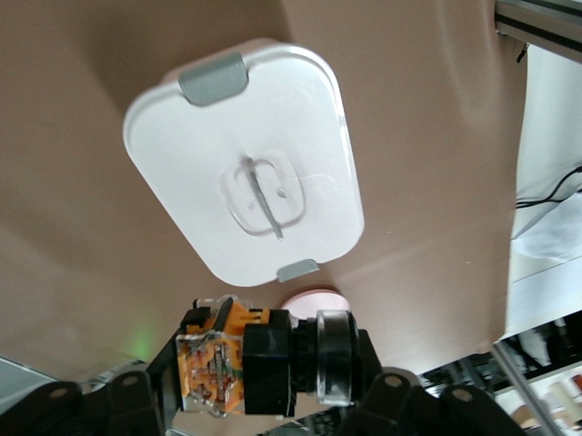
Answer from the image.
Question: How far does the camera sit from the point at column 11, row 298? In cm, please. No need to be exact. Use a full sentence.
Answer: From where the picture was taken, the point at column 11, row 298 is about 68 centimetres away.

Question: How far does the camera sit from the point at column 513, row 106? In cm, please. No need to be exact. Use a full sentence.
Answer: From where the picture was taken, the point at column 513, row 106 is about 62 centimetres away.

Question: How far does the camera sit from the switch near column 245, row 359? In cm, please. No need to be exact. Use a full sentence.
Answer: From where the picture was taken, the switch near column 245, row 359 is about 12 centimetres away.

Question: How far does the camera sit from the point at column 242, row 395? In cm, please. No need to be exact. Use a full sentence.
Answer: From where the picture was taken, the point at column 242, row 395 is about 13 centimetres away.

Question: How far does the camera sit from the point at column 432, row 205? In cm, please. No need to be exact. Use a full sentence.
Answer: From where the picture was taken, the point at column 432, row 205 is about 74 centimetres away.

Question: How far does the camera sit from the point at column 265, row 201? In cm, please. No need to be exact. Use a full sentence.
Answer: From where the picture was taken, the point at column 265, row 201 is about 45 centimetres away.

